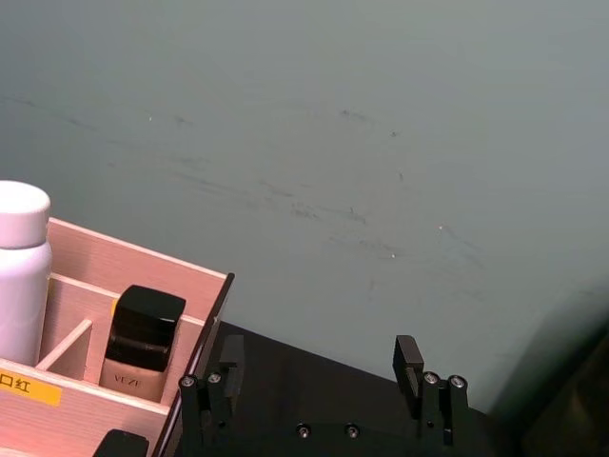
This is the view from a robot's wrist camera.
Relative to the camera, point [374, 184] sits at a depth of 42.0 cm.
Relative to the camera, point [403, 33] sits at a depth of 36.9 cm.
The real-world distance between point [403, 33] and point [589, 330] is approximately 41.8 cm.
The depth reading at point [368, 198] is 42.5 cm.
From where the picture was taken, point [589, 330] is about 45.8 cm away.
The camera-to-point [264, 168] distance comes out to 42.4 cm.
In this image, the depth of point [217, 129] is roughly 41.4 cm.
